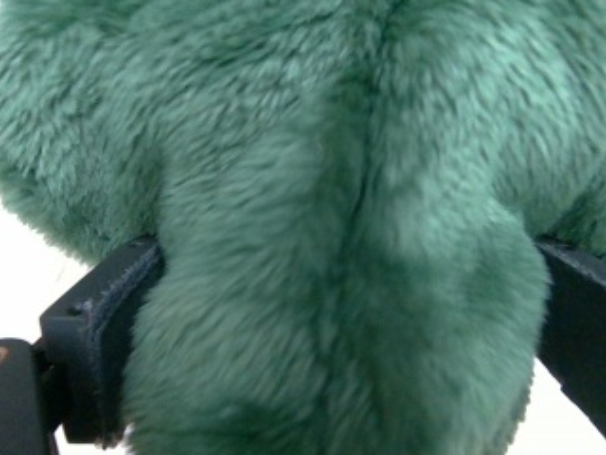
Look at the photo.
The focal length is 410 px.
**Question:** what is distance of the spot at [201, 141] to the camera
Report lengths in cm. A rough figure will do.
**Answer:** about 8 cm

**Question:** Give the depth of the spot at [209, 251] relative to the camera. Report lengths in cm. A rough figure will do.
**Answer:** about 8 cm

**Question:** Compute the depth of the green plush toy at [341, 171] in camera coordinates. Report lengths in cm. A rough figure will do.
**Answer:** about 7 cm

